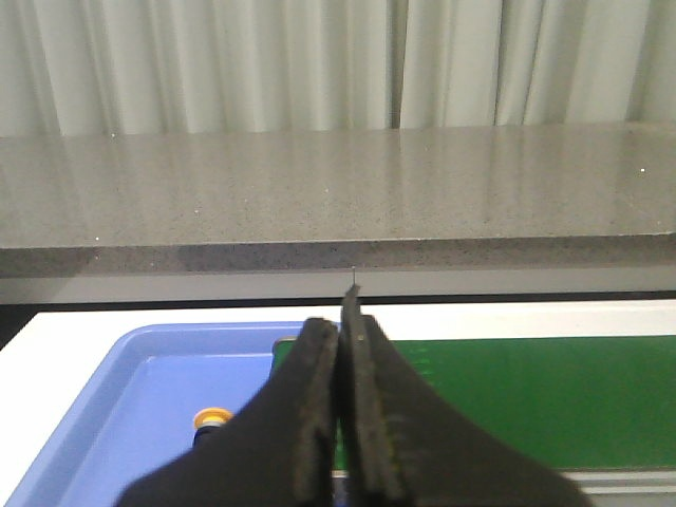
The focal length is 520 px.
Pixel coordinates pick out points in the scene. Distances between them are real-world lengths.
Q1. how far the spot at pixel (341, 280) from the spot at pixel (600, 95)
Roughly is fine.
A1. 88 centimeters

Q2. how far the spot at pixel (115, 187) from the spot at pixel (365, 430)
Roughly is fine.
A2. 88 centimeters

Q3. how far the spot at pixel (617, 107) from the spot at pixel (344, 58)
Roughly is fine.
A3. 63 centimeters

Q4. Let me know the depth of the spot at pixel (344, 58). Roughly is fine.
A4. 119 centimeters

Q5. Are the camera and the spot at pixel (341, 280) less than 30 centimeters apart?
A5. Nope

